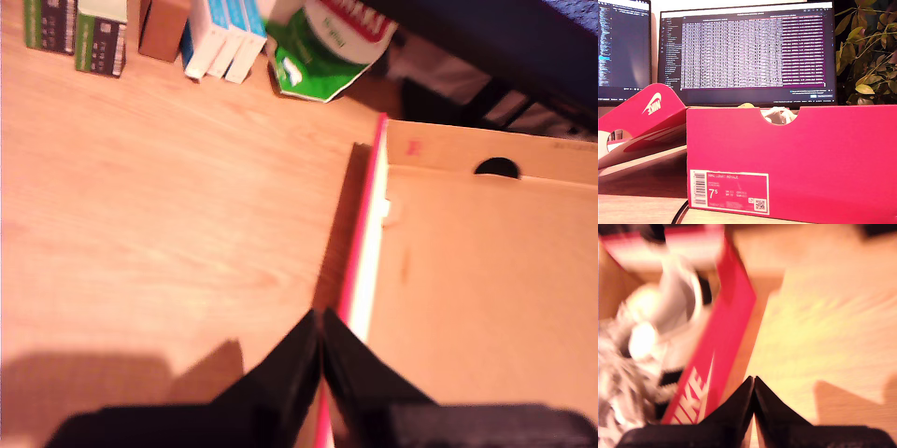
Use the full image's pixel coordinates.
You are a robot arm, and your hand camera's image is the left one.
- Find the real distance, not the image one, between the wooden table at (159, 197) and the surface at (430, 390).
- 0.218 m
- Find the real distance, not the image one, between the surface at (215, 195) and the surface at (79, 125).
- 0.103 m
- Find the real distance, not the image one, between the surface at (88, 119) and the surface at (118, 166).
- 0.044 m
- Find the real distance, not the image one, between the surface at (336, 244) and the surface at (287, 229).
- 0.043 m
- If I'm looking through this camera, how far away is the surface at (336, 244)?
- 0.342 m
